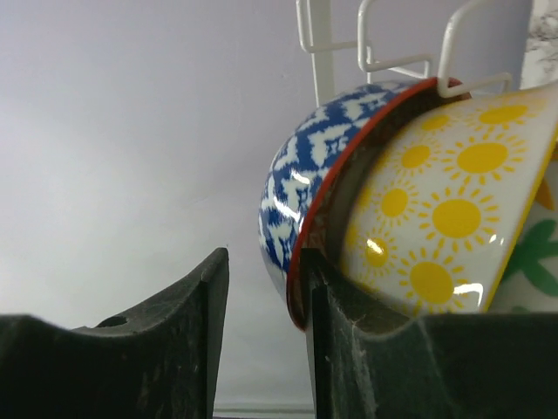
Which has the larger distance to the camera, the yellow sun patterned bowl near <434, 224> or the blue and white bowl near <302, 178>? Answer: The blue and white bowl.
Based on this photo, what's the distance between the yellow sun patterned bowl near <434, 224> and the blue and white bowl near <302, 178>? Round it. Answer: Around 5 cm.
